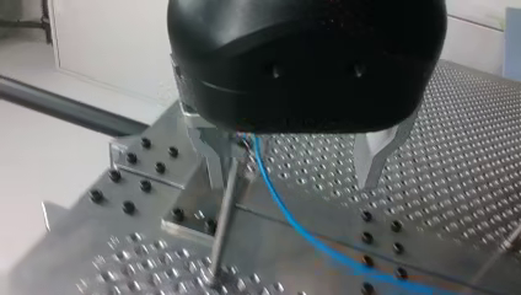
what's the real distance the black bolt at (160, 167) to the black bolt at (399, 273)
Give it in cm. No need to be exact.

about 24cm

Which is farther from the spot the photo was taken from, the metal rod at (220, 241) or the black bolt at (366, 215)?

the black bolt

